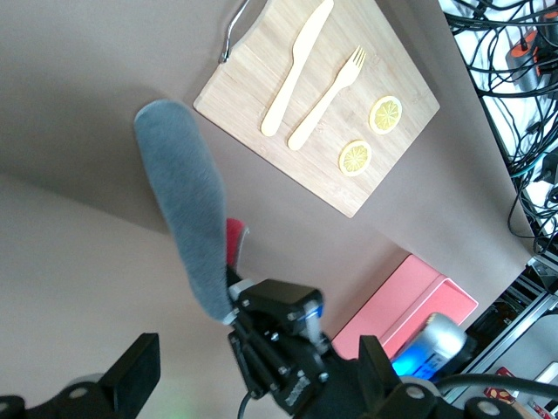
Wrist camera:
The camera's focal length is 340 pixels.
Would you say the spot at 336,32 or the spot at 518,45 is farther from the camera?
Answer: the spot at 518,45
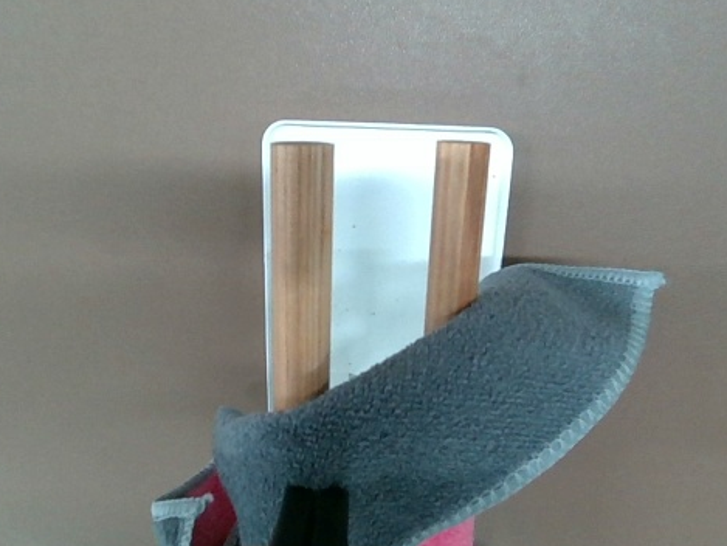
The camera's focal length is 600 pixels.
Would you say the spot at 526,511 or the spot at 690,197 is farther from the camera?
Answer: the spot at 526,511
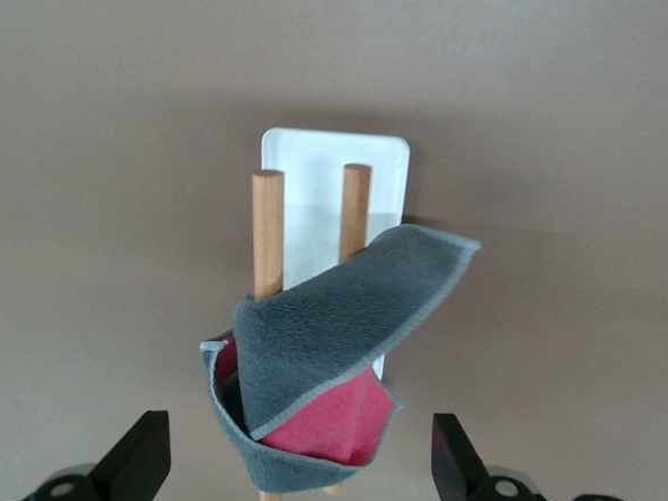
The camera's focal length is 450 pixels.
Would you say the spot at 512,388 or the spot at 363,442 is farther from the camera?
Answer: the spot at 512,388
